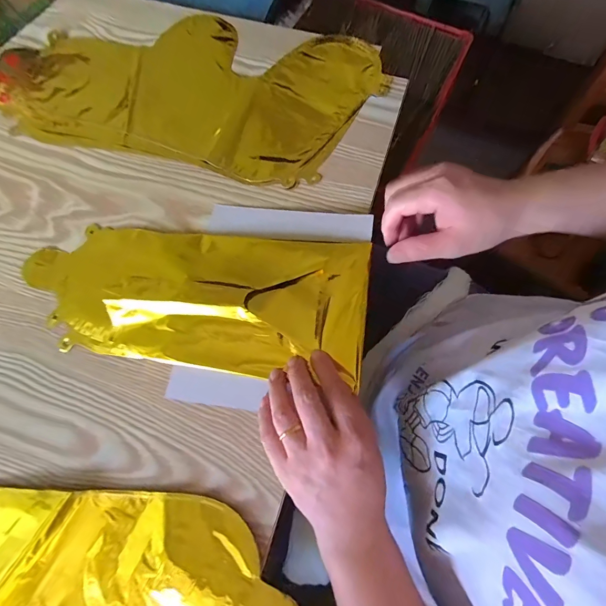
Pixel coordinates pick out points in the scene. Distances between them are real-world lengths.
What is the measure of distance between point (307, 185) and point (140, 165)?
18.5 centimetres

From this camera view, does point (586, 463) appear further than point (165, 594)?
No

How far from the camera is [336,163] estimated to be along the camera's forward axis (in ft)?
1.19

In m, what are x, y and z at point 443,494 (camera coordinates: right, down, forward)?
(0.107, 0.143, 0.261)

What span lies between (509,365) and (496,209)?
0.404ft

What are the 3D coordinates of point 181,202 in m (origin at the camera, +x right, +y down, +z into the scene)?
(-0.126, -0.106, 0.369)

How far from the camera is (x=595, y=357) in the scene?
17.8cm

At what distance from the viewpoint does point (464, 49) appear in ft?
2.45

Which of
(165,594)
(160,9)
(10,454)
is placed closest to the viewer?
(165,594)

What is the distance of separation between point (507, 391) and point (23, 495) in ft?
1.25

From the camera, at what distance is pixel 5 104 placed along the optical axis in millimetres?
431

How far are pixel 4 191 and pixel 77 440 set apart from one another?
28.1 cm

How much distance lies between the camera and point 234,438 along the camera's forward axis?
1.006ft

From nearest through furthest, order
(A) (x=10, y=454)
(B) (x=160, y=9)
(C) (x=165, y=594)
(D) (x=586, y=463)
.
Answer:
(D) (x=586, y=463)
(C) (x=165, y=594)
(A) (x=10, y=454)
(B) (x=160, y=9)

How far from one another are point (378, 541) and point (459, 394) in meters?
0.12

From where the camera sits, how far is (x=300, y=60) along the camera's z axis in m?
0.40

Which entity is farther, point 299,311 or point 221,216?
point 221,216

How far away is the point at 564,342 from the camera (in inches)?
7.75

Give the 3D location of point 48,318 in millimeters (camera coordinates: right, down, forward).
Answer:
(-240, 13, 351)

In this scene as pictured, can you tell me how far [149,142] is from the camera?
39.1 cm

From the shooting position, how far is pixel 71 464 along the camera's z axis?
31.7 centimetres

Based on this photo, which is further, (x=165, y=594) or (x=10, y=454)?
(x=10, y=454)

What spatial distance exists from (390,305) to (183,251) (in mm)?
321
